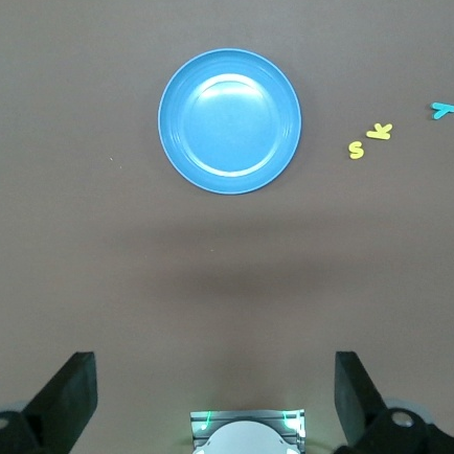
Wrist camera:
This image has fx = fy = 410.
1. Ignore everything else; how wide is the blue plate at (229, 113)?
7.7 inches or so.
